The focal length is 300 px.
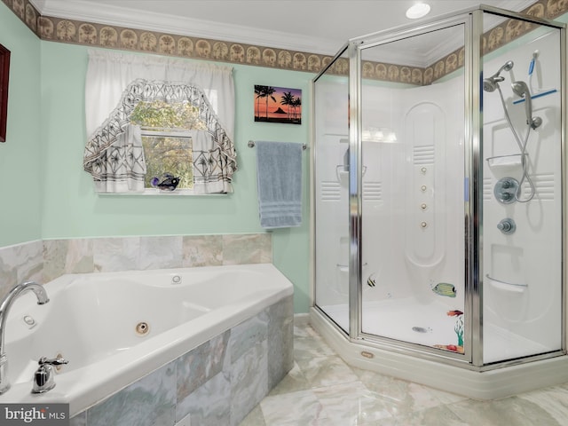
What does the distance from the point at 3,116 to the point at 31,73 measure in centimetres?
51

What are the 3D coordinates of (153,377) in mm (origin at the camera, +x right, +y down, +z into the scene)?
(-431, 546, 991)

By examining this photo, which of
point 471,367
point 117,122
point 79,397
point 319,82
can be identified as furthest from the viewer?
point 319,82

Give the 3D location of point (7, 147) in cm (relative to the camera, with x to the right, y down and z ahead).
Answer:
(-160, -38, 172)

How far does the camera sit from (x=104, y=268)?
2.18 meters

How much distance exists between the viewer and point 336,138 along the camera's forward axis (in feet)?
7.33

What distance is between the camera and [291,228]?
101 inches

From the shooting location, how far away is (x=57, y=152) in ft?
6.86

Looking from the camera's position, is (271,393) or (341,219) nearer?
(271,393)

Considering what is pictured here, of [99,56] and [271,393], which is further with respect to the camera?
[99,56]

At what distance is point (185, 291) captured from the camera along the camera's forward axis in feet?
6.67

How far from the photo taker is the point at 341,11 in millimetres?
2168

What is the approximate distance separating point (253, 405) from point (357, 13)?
8.62 ft

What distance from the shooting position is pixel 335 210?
231 centimetres

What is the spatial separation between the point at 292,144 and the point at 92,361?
1.99 metres

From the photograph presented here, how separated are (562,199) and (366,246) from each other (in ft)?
3.79

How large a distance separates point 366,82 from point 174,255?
6.07 feet

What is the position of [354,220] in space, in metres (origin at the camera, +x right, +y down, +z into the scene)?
(0.46, 0.05, 1.96)

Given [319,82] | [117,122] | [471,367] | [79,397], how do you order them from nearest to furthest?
[79,397] → [471,367] → [117,122] → [319,82]

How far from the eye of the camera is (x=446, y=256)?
2.06 metres

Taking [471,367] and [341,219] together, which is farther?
[341,219]

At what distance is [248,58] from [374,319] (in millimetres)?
2208

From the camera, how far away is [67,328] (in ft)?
5.40
